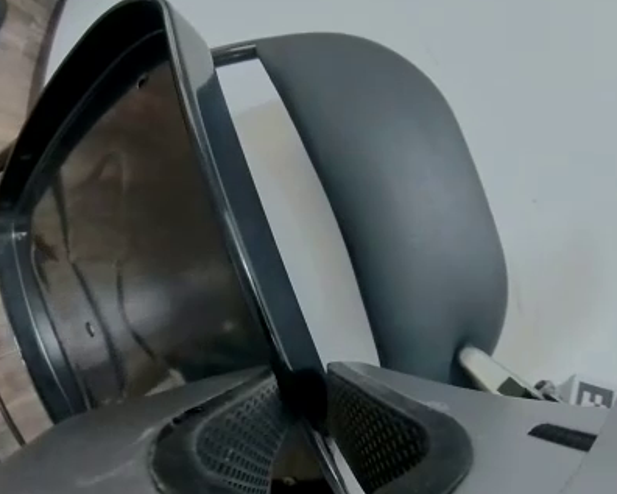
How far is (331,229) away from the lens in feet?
0.986

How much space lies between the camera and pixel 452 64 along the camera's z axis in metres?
0.284

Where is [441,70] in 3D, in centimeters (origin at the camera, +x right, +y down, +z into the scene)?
(20.7, -27.1, 28.7)

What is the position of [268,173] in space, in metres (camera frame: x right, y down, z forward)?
(-0.052, -0.098, 0.301)

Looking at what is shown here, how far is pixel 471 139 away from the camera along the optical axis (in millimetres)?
287

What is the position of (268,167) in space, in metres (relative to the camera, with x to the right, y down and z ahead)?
(-0.052, -0.106, 0.300)

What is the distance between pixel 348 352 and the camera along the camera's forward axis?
29.9 centimetres

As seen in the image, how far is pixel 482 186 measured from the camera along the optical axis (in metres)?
0.287

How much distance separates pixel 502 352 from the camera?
28.5 cm

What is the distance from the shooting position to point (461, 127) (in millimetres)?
287

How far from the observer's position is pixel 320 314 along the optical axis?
303 mm

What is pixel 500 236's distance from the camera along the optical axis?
0.937 feet

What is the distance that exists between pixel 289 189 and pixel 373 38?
0.288m
